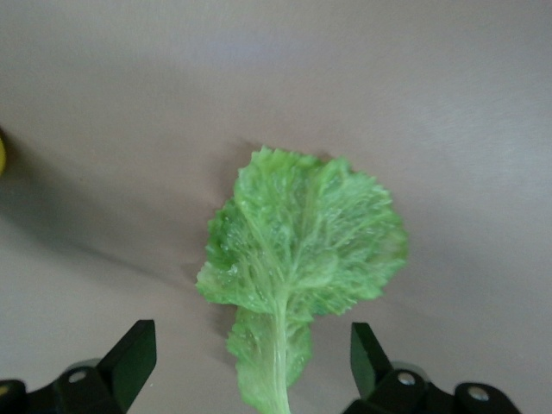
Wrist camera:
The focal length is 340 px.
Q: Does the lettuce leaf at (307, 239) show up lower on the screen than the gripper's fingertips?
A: no
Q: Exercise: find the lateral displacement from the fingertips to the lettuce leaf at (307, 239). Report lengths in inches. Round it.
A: right: 1 in
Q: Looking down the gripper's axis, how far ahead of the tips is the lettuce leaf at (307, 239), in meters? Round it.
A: 0.03 m
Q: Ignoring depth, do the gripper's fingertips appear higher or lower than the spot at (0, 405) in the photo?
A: higher
